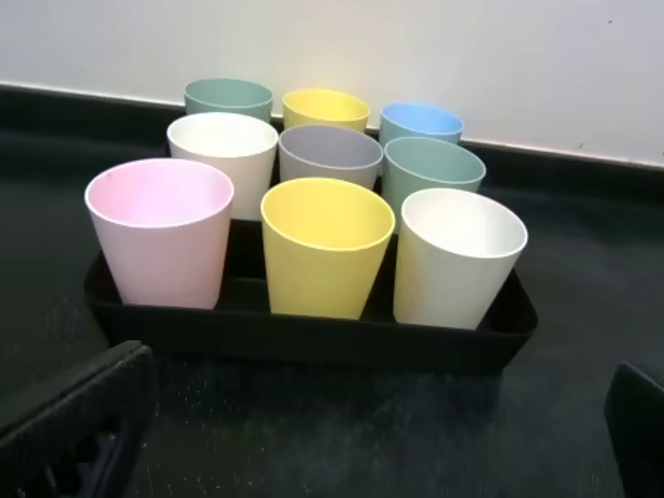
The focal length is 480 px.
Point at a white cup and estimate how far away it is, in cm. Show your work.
Position in the image: (463, 257)
Edges: (398, 254), (514, 263)
Apparent size = sqrt((514 - 398)^2 + (263 - 254)^2) = 116 px
True size ≈ 6.5 cm
Distance = focal length * true size / apparent size = 480 * 6.5 / 116 = 26.9 cm
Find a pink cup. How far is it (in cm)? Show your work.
Position in the image: (161, 233)
Edges: (95, 227), (227, 236)
Apparent size = sqrt((227 - 95)^2 + (236 - 227)^2) = 132 px
True size ≈ 6.6 cm
Distance = focal length * true size / apparent size = 480 * 6.6 / 132 = 24.0 cm
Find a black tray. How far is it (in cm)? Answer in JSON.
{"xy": [336, 345], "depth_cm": 27.3}
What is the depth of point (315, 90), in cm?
46.6
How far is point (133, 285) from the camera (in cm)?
25.8
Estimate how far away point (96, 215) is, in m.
0.236
